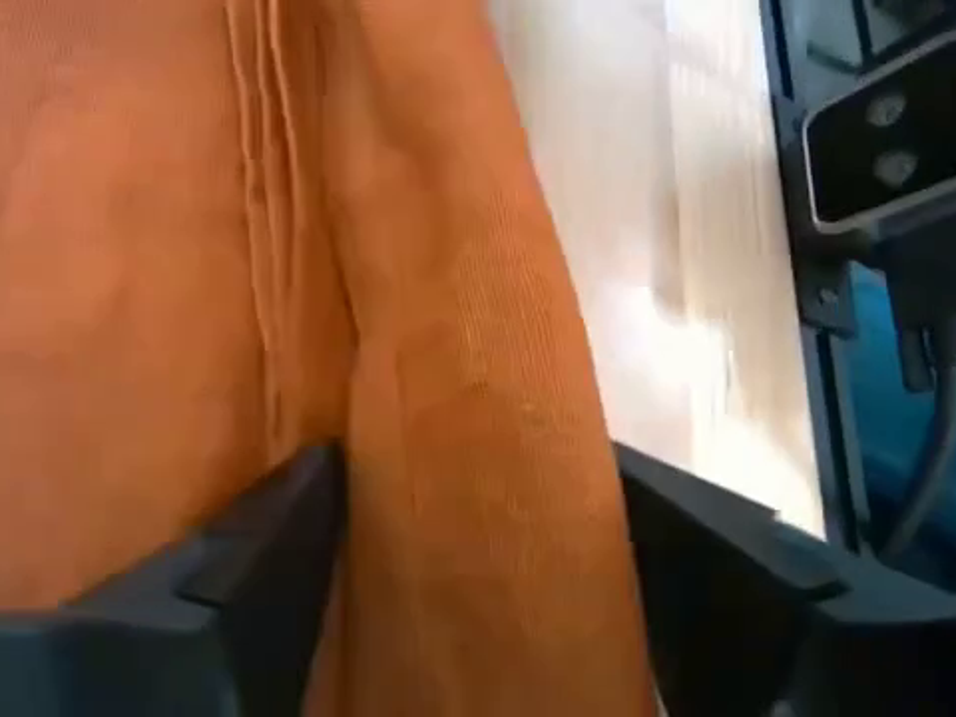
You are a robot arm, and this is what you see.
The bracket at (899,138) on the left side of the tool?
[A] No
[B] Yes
[A] No
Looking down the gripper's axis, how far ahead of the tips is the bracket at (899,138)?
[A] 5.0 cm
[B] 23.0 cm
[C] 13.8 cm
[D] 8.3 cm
[D] 8.3 cm
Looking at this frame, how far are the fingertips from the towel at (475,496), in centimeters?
2.0 cm
